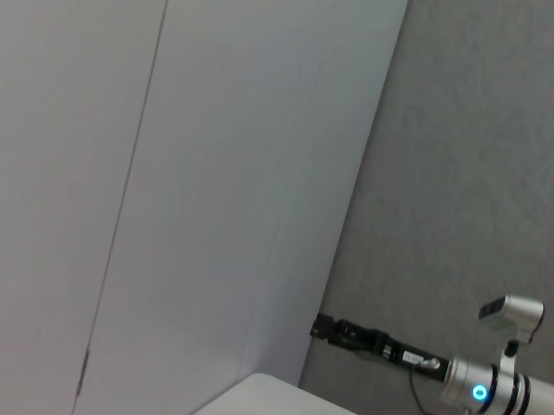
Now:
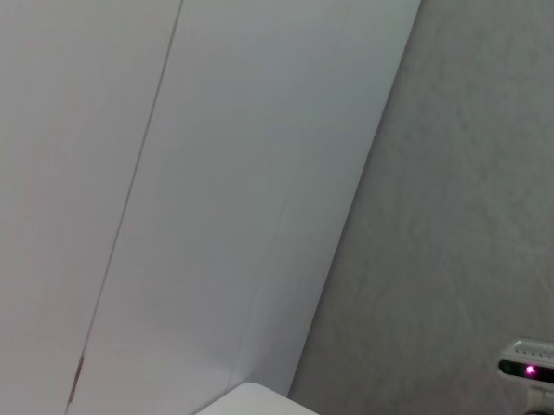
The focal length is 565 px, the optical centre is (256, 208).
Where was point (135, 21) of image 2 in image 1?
[122, 14]
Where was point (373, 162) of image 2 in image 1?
[372, 150]
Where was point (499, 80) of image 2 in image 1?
[494, 61]
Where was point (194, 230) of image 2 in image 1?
[194, 222]
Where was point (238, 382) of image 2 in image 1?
[247, 374]
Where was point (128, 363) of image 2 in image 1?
[135, 355]
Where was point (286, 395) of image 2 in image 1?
[297, 386]
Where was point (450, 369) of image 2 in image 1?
[458, 353]
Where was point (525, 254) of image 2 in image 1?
[528, 234]
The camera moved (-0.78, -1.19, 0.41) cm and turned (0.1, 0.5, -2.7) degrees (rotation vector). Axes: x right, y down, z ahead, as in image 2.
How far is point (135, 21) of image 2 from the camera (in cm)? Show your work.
Same point in image 1: (122, 14)
Lens distortion: small
Without the rotation = (122, 14) rotated by (-0.1, -0.5, 2.7) degrees = (126, 8)
Parallax in y = 8 - 21 = -13 px
Pixels from centre = 8 - 208 = -200 px
Depth = (focal length * move down - pixels from centre * move ahead) / parallax = (565 * (-1.19) - (-200) * 0.41) / (-13) = (-672.35 - (-82)) / (-13) = -590.35 / (-13) = 45.4 cm
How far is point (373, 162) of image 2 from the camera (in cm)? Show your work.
Same point in image 1: (372, 150)
Lens distortion: small
Without the rotation = (372, 150) rotated by (-0.1, -0.5, 2.7) degrees = (369, 156)
Parallax in y = 156 - 162 = -6 px, too small to triangulate
Estimated depth: about 116.3 cm
